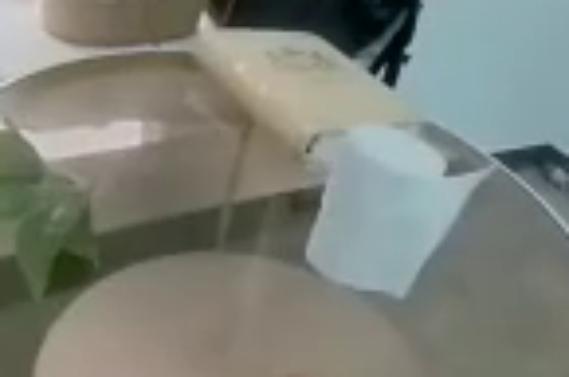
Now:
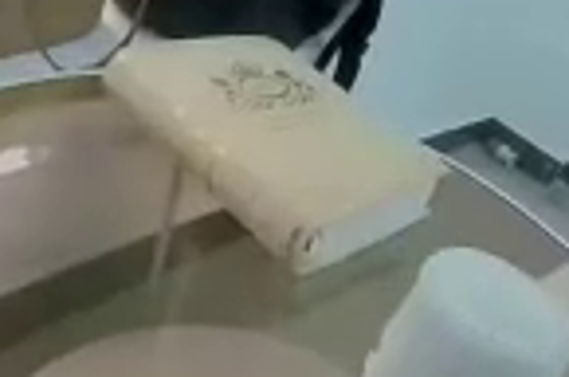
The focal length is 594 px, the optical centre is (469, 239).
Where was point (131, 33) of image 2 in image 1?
[216, 29]
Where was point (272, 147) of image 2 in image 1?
[300, 92]
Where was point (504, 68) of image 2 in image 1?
[560, 98]
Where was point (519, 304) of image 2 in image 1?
[410, 149]
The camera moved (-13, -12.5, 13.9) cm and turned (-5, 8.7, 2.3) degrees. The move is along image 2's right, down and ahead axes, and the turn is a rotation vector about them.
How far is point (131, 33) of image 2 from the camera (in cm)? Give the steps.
In image 1: (216, 29)
Lens distortion: too large to triangulate
Depth by eye ≈ 64.1 cm
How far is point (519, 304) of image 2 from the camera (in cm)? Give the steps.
In image 1: (410, 149)
Lens distortion: small
With the camera's turn undone = (410, 149) rotated by (5, -8.7, -2.3) degrees = (310, 96)
Parallax in x = 310 − 519 = -209 px
Pixels from centre = 310 − 469 = -159 px
Depth = (focal length × move right − pixels from centre × move ahead) ÷ parallax = (594 × (-13) − (-159) × 13.9) ÷ (-209) = (-7722 − (-2210.1)) ÷ (-209) = -5511.9 ÷ (-209) = 26.4 cm
